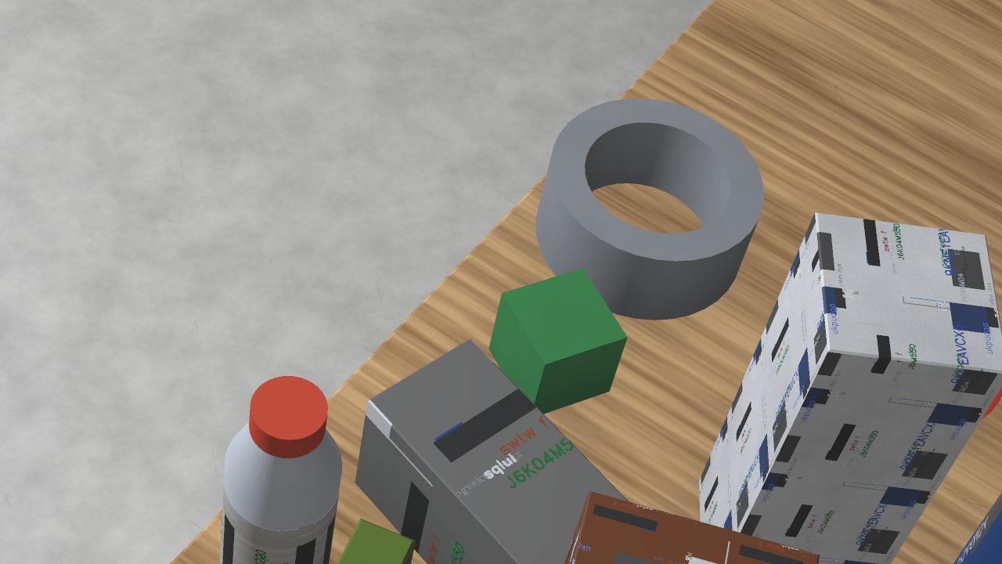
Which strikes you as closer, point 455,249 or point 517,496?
point 517,496

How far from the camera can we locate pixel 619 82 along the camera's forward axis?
219.4 cm

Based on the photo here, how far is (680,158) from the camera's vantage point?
0.947 m

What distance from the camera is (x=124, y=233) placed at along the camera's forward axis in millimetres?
1934

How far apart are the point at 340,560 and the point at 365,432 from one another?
5.8cm

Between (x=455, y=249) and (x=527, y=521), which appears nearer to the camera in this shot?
(x=527, y=521)

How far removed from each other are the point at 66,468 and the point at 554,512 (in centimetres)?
109.0

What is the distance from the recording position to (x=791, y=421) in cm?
69.6

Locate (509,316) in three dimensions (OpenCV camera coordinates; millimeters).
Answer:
(4, 16, 850)

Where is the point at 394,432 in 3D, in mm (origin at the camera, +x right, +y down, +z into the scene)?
(-46, 65, 766)

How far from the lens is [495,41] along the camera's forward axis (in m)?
2.207

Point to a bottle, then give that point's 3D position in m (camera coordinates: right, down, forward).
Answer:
[281, 479], at (-0.086, 0.077, 0.696)

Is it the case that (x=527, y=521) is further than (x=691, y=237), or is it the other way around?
(x=691, y=237)

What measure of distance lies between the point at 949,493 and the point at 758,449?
17.2 centimetres

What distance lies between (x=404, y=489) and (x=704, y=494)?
148 mm

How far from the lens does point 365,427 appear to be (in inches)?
30.99

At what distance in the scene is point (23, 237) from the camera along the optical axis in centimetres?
191.0

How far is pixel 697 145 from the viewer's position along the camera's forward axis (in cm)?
93.4
